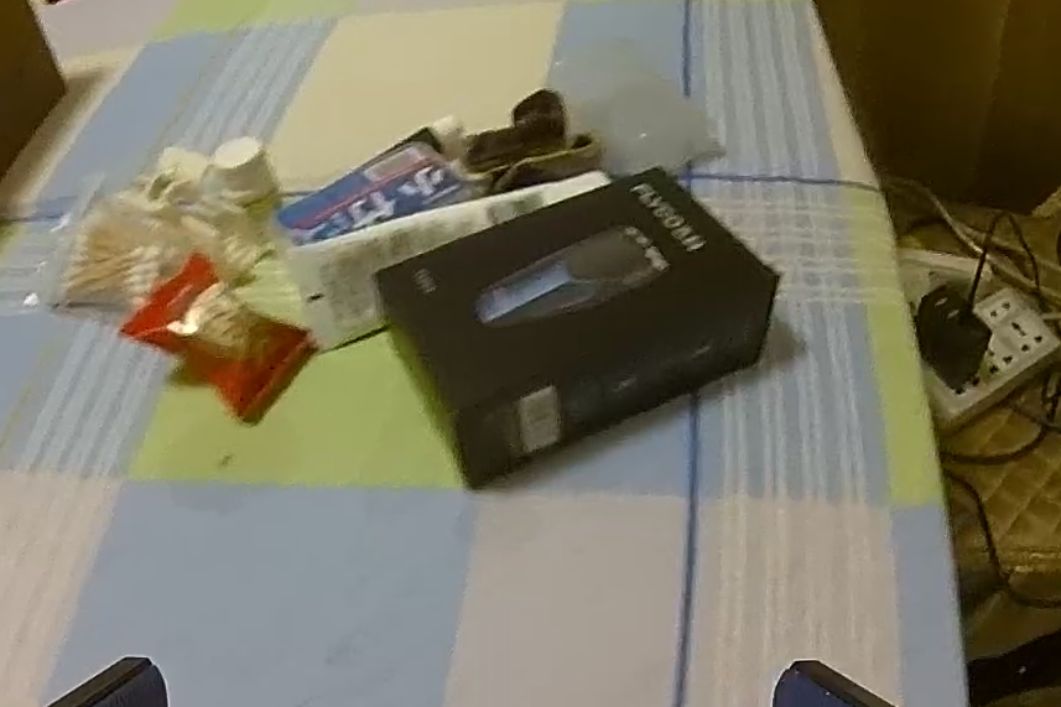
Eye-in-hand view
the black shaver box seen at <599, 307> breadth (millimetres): 87
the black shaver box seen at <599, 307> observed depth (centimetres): 31.7
